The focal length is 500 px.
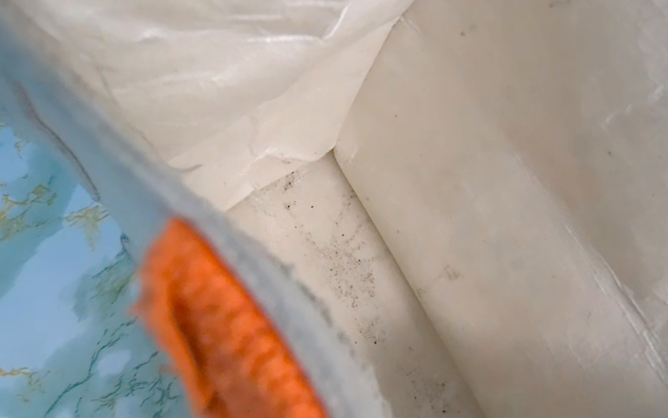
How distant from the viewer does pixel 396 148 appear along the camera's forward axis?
0.868ft

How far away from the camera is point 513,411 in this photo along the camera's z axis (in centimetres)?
27.0

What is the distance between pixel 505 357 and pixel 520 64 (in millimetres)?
142

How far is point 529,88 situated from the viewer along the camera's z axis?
19.6cm

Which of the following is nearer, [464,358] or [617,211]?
[617,211]

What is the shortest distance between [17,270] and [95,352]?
0.059 metres

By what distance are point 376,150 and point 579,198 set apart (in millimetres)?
103

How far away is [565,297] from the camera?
230 mm

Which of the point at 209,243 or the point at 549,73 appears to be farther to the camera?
the point at 549,73

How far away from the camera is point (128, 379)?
25.5cm

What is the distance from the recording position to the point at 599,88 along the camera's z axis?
6.90 inches

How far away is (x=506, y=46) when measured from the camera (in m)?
0.191

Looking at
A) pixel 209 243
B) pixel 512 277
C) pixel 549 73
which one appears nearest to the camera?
pixel 209 243

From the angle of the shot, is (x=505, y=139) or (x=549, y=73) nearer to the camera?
(x=549, y=73)

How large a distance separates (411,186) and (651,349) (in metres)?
0.127

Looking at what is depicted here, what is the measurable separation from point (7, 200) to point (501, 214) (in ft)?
0.840

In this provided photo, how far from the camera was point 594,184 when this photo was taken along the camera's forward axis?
0.200 m

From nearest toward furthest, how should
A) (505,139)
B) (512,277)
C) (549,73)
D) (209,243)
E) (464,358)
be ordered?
(209,243) → (549,73) → (505,139) → (512,277) → (464,358)

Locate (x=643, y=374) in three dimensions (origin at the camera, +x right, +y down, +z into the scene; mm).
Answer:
(134, 68, 220)

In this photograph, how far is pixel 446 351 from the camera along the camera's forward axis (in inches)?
11.60

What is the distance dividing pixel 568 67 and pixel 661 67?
0.028m

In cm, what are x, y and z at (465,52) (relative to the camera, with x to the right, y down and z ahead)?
(5.1, -5.6, 20.7)

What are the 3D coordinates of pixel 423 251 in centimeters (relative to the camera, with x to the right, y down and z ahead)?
(4.8, 2.3, 27.8)
